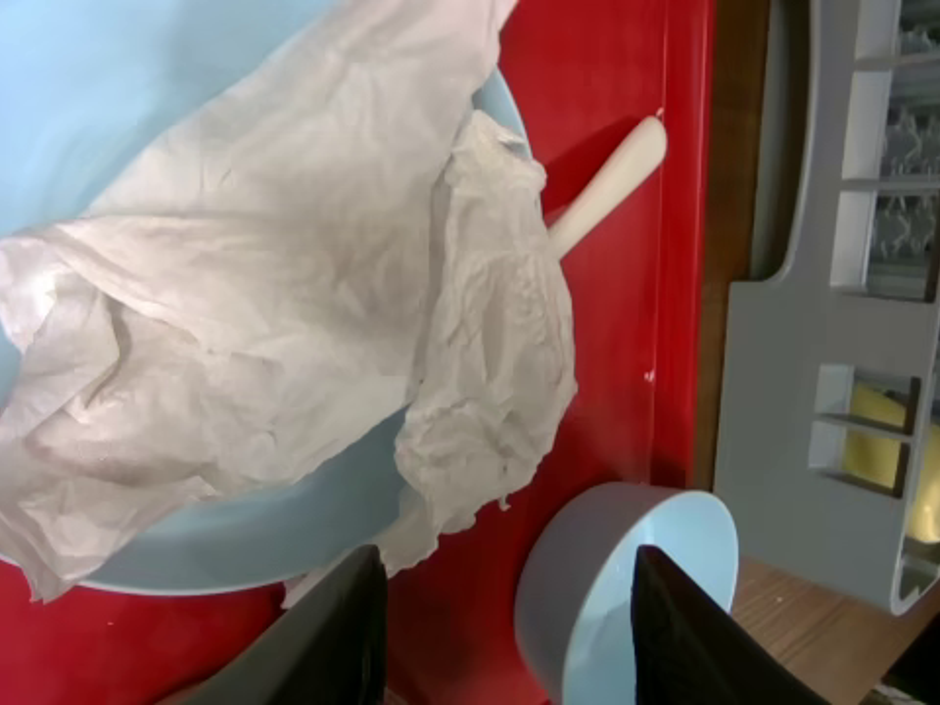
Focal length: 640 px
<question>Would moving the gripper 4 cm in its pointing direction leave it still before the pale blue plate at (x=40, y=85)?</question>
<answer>yes</answer>
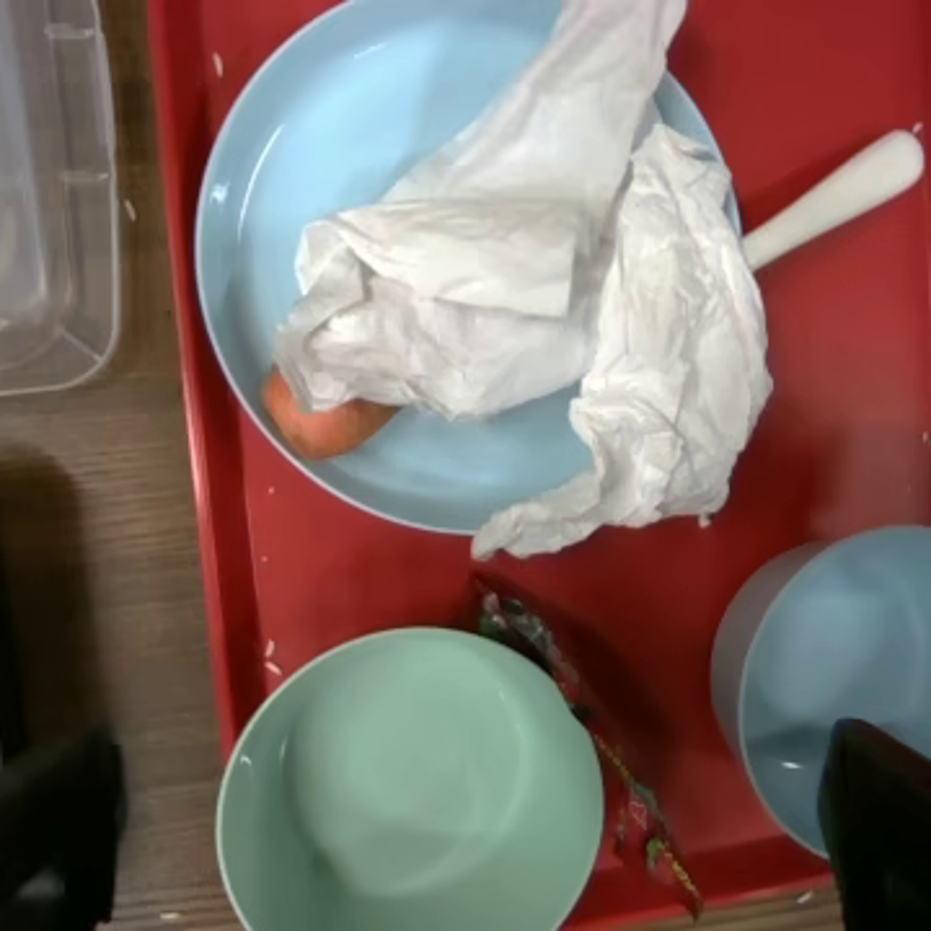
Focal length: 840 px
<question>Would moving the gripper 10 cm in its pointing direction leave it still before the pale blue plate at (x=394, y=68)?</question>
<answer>yes</answer>
